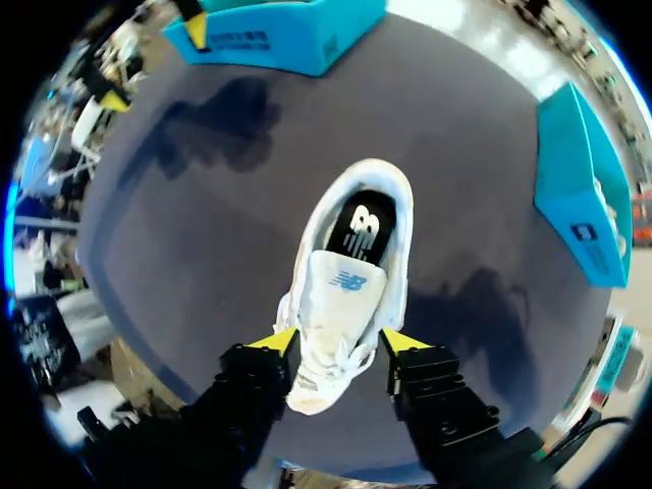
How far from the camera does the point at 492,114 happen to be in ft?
0.824

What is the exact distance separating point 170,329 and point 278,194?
0.294m

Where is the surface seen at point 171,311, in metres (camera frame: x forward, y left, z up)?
(0.261, 0.276, -0.099)

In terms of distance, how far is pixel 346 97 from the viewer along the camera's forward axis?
0.254 meters

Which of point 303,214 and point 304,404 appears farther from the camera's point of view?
point 303,214

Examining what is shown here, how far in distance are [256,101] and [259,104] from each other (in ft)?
0.035

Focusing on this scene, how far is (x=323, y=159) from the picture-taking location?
0.838 feet

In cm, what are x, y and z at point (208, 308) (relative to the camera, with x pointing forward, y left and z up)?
(25.9, 19.0, -8.3)

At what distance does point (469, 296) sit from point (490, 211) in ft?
0.419

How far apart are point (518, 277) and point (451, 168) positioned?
7.96 inches

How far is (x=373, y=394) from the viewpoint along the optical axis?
0.257m

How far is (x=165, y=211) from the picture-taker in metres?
0.260

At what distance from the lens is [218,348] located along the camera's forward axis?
10.22 inches

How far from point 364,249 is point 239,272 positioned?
0.559 feet

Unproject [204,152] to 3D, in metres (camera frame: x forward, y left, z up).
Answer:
(0.258, 0.211, 0.152)

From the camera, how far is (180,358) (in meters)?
0.261

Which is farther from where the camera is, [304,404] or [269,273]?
[269,273]

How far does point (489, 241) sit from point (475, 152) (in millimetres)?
136

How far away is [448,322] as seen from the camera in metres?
0.255

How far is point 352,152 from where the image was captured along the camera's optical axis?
25.5cm
